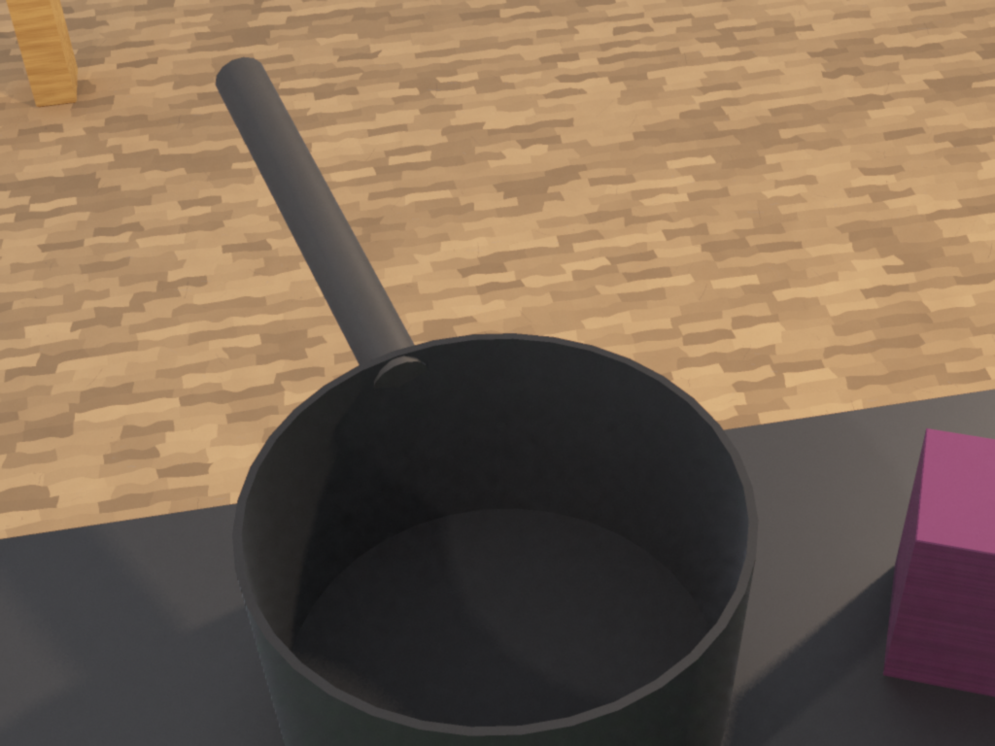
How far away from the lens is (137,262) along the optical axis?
2.026 m

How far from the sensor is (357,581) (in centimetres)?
60.2

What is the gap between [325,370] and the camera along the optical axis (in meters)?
1.869

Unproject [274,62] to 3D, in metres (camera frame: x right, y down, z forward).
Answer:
(-0.338, -0.470, 2.356)

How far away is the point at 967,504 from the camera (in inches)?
20.66

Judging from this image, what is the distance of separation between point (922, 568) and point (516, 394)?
6.27 inches

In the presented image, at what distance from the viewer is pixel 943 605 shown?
0.533 metres

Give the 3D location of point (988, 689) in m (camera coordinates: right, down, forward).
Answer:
(0.176, 0.113, 0.557)

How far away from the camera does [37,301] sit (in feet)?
6.487

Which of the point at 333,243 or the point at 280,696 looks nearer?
the point at 280,696

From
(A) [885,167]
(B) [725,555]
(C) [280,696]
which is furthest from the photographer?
(A) [885,167]

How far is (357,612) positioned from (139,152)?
67.69 inches

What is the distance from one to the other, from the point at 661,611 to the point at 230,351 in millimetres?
1373

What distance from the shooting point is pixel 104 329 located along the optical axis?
193.5cm

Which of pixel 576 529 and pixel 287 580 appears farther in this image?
pixel 576 529

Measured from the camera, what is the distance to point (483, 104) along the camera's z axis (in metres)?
2.259

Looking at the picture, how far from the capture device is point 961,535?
1.690 feet

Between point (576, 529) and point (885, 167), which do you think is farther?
point (885, 167)

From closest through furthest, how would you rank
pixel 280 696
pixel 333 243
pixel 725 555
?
pixel 280 696 → pixel 725 555 → pixel 333 243

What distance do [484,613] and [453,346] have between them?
0.342 feet

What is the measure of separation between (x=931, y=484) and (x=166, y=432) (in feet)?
4.523

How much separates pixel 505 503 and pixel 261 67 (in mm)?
209

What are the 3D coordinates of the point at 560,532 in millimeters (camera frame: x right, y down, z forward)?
(25, 63, 616)
